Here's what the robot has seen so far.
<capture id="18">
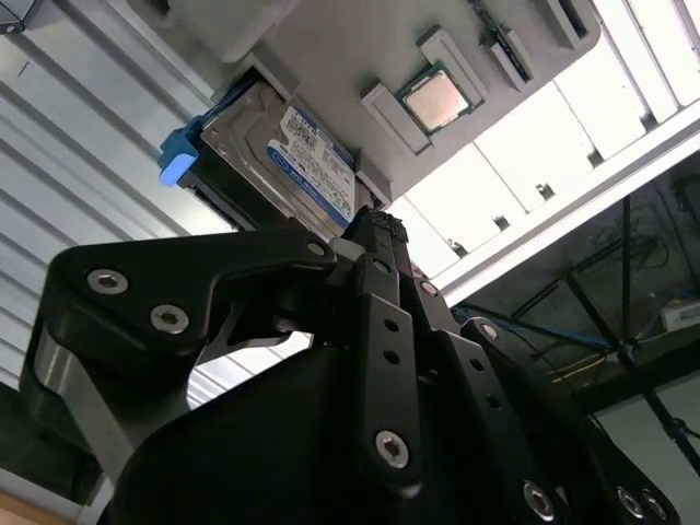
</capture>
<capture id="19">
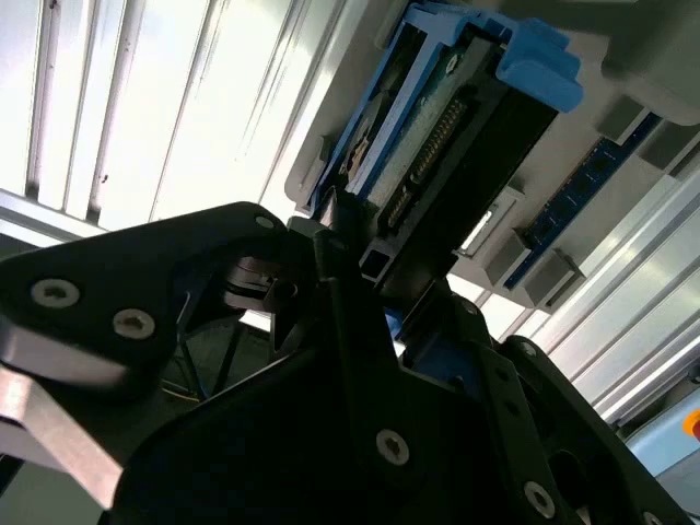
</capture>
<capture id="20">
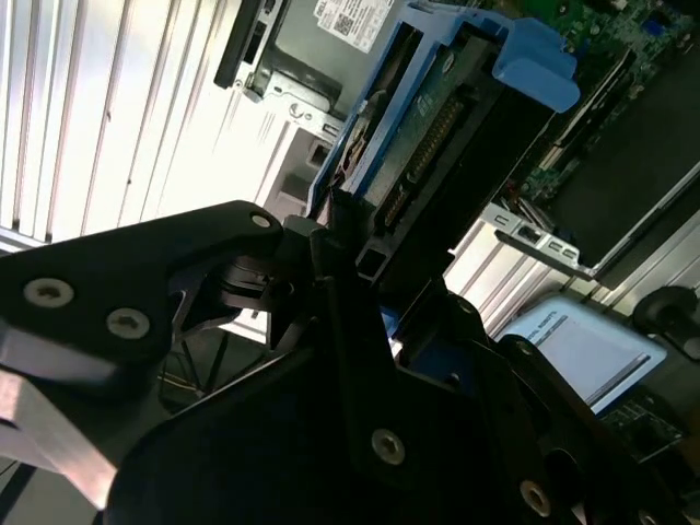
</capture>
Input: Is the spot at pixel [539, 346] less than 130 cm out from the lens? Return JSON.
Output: {"result": true}
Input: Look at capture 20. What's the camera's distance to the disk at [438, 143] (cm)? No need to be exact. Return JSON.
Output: {"result_cm": 11}
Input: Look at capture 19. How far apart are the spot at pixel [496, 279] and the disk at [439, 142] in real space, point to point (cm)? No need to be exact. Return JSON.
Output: {"result_cm": 20}
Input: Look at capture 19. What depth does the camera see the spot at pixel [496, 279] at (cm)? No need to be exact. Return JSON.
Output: {"result_cm": 29}
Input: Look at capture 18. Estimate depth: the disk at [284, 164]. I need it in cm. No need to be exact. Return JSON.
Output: {"result_cm": 20}
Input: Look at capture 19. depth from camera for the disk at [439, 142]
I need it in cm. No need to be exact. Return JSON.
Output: {"result_cm": 11}
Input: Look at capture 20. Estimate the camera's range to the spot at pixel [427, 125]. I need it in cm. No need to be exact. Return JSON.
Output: {"result_cm": 11}
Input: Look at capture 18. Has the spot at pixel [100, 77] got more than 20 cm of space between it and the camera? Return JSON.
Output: {"result": true}
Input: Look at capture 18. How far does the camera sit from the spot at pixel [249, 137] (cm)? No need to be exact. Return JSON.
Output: {"result_cm": 19}
